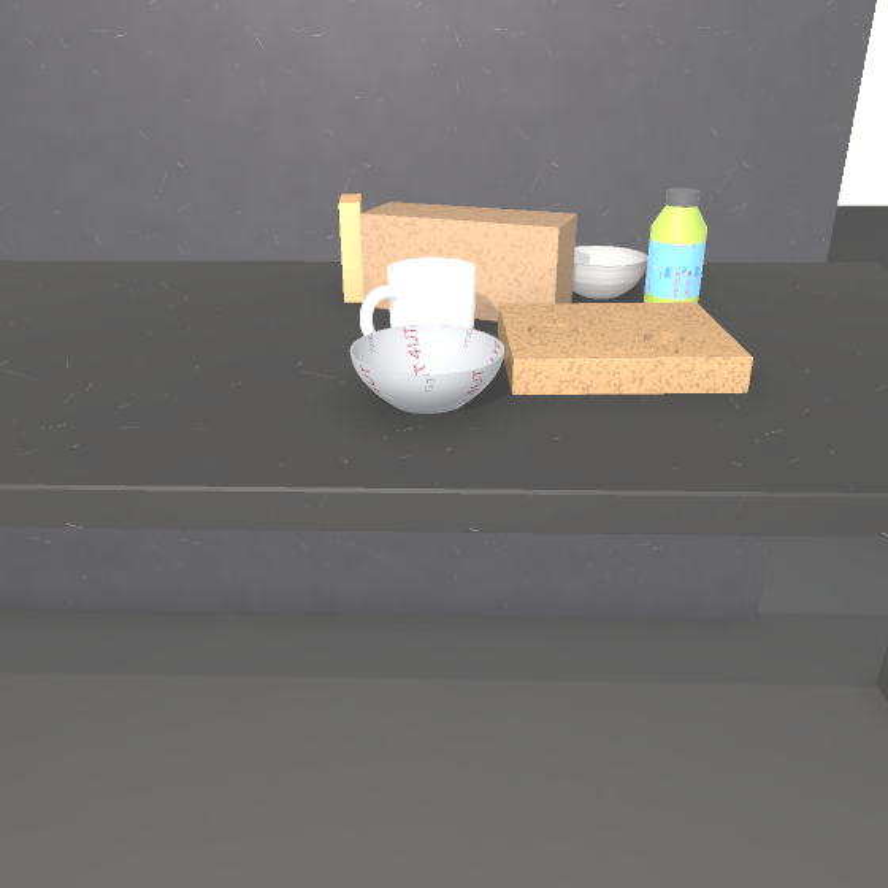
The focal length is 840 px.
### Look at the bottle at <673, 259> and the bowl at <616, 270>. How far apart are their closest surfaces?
6 millimetres.

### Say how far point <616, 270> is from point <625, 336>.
183 millimetres.

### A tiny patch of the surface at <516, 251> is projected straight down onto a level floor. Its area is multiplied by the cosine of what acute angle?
90 deg.

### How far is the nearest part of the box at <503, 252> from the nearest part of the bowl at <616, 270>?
15 millimetres.

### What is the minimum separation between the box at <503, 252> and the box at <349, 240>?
6 millimetres.

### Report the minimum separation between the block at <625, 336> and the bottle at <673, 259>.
57 millimetres.

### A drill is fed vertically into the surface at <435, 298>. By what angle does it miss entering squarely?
89 deg.

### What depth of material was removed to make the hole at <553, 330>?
4 millimetres.

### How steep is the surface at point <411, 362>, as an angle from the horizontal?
49 deg.

